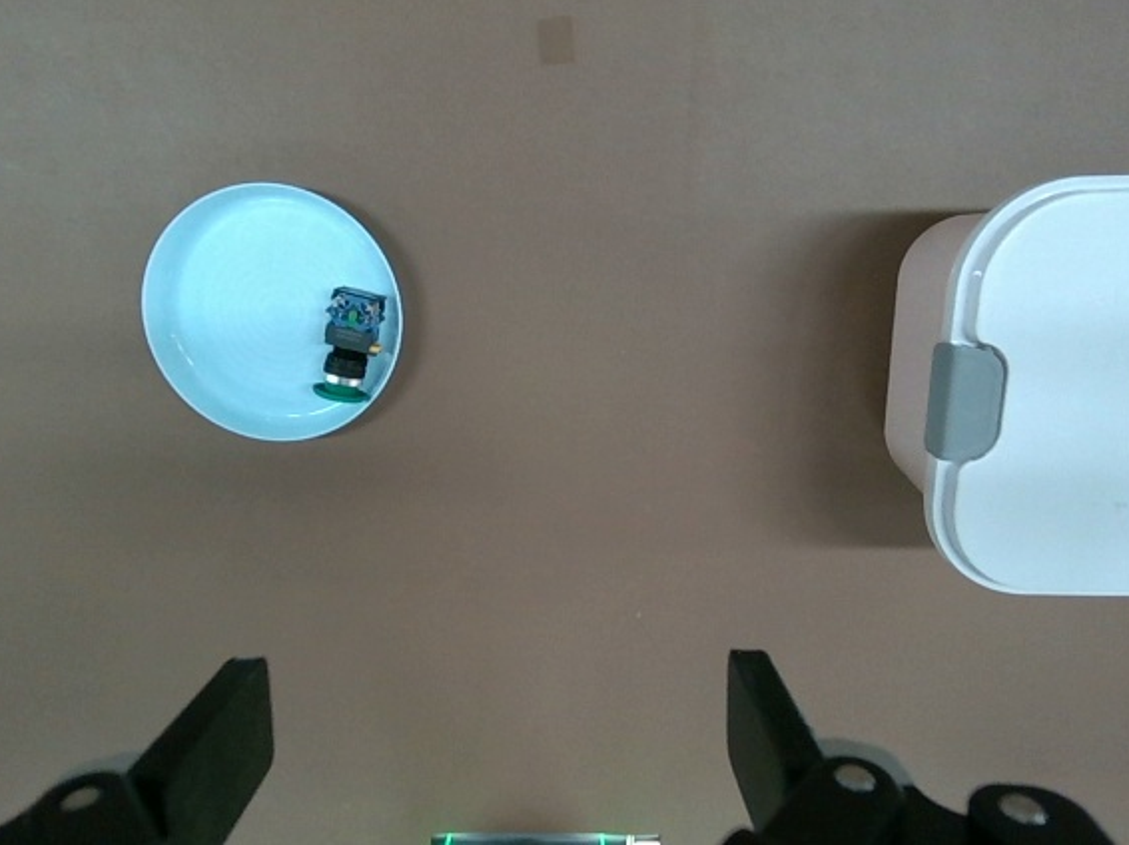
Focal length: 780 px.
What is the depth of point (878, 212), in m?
0.542
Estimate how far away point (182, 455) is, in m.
0.589
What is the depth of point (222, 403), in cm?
57.4
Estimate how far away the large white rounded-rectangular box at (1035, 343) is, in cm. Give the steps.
Real span ≈ 22.3 cm
Opposite edges: (1035, 190), (1035, 592)
Span in the image = 592 - 190 = 402 px
Depth = focal length * real span / span in the image = 780 * 22.3 / 402 = 43.3 cm
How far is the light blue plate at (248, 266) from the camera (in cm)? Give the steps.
Real span ≈ 18.6 cm
Opposite edges: (142, 311), (401, 311)
Span in the image = 401 - 142 = 259 px
Depth = focal length * real span / span in the image = 780 * 18.6 / 259 = 56.0 cm
